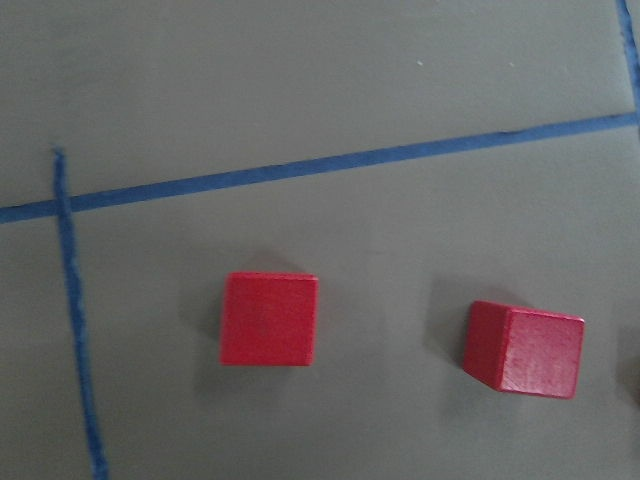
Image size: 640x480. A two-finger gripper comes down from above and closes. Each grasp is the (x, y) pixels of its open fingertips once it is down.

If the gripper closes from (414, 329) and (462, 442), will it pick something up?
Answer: No

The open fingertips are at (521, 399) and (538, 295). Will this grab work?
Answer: Yes

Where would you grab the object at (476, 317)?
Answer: [[482, 291], [537, 399]]

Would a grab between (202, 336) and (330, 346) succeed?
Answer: Yes

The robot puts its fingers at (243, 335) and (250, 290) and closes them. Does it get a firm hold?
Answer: No

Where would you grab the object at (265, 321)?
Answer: [[209, 311], [328, 316]]

